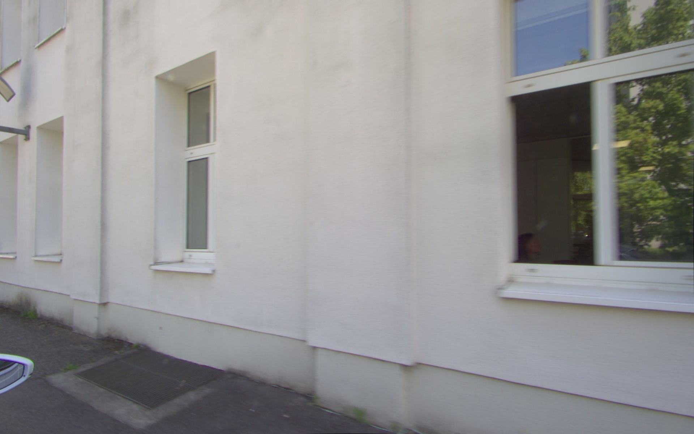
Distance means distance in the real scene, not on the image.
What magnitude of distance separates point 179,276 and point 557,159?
21.6 ft

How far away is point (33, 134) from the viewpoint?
21.3 feet

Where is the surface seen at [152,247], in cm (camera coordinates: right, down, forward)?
(-241, 28, 438)

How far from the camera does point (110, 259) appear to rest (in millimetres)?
4928

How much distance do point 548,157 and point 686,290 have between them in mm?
5103

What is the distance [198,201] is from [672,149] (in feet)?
24.3

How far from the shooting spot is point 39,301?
6182 millimetres

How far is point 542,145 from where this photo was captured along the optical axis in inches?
265

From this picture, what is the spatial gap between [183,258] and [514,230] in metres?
3.99

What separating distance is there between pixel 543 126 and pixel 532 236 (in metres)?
3.00

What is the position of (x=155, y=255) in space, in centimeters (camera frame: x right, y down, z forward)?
(-238, 38, 438)

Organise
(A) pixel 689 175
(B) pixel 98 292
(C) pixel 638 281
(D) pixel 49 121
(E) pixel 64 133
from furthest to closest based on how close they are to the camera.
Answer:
(E) pixel 64 133
(D) pixel 49 121
(A) pixel 689 175
(B) pixel 98 292
(C) pixel 638 281

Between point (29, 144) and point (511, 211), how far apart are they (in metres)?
8.26

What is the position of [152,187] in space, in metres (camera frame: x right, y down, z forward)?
(-2.43, -0.44, 4.42)

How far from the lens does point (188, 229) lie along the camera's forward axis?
469 cm

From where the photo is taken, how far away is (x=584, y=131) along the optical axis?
19.7 ft

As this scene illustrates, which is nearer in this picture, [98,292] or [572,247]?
[98,292]

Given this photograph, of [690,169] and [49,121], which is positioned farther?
[49,121]

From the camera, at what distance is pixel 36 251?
20.7ft

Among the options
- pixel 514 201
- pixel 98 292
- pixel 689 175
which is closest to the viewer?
pixel 514 201

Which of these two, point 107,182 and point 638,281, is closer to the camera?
point 638,281

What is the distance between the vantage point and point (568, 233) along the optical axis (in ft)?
20.0

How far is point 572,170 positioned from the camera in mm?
6406
